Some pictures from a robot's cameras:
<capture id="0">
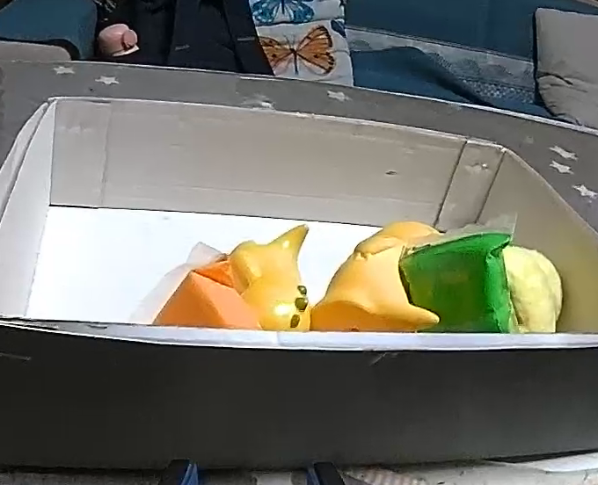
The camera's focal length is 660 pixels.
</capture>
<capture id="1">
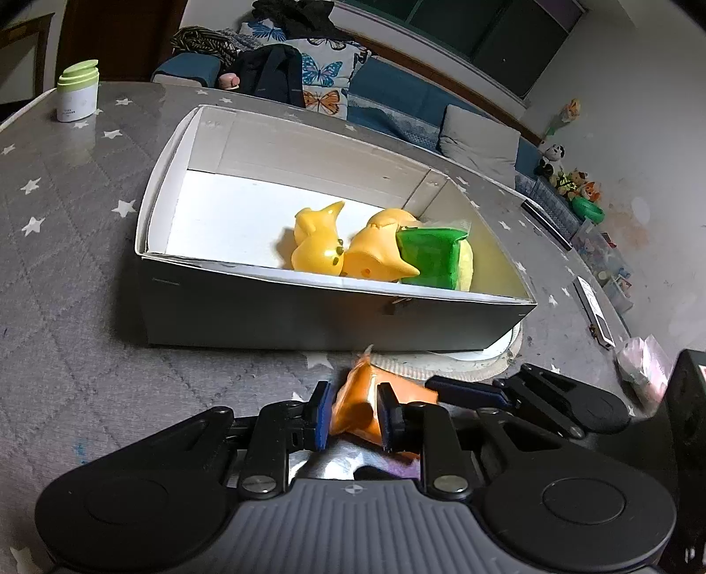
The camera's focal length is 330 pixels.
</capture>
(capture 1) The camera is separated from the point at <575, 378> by 34cm.
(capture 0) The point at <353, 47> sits 192cm from the camera.
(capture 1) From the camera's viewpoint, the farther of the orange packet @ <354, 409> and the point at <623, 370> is the point at <623, 370>.
